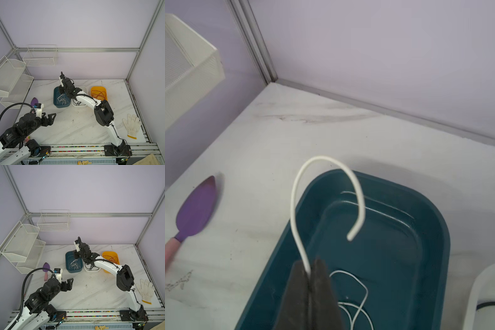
In terms of distance from the camera, does the purple trowel near column 195, row 216 exceed the teal tub near column 416, row 216? (Y/N)
Y
What's the depth to pixel column 469, row 189 (centimetres)?
31.1 centimetres
Which one's nearer, pixel column 326, row 30 or pixel column 183, row 284?
Pixel column 183, row 284
